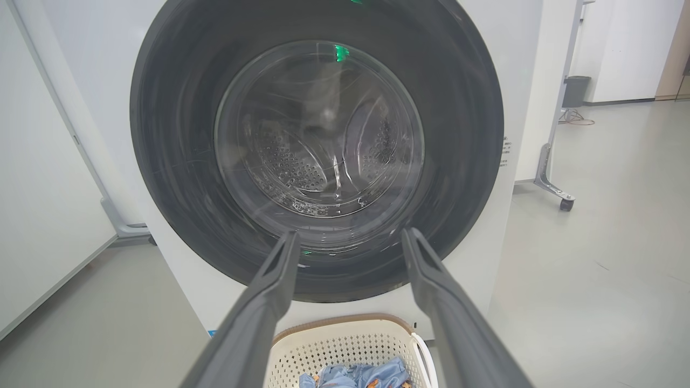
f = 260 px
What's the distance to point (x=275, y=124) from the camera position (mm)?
403
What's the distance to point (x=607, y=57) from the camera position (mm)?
2387
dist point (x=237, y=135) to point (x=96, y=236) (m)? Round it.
1.03
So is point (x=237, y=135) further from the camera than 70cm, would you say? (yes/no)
no
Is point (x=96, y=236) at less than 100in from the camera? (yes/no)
yes
